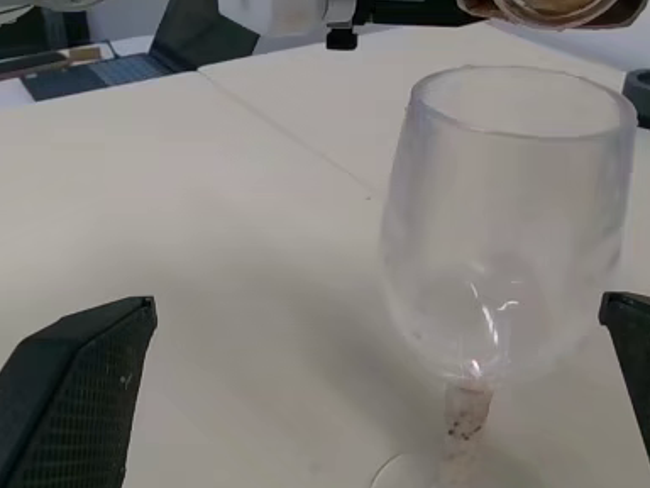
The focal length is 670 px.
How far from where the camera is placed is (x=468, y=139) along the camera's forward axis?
0.543ft

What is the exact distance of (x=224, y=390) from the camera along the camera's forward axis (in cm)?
32.1

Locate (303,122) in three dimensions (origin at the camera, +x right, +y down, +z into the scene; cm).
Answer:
(-1.9, -10.7, 59.6)

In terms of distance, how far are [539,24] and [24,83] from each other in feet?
3.261

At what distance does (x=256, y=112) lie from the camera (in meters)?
0.616

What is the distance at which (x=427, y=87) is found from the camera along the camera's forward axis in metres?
0.181

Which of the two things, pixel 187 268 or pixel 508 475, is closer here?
pixel 508 475

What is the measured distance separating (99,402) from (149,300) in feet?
0.083

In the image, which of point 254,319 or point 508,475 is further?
point 254,319

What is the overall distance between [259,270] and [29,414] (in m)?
0.338

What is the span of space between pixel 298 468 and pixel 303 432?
0.064 feet

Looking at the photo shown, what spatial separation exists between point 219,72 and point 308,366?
0.454 meters

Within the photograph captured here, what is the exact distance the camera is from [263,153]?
0.545 meters

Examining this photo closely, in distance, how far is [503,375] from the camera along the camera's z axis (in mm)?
201

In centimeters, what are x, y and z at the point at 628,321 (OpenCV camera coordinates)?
(4.4, 1.1, 9.8)

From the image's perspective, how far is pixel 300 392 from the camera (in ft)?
1.049

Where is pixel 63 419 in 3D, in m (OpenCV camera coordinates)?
(-0.027, 0.018, 0.067)

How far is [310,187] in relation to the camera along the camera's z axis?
0.495 meters

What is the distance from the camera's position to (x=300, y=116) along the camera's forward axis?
60.8 cm

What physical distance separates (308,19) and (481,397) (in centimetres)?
13.4
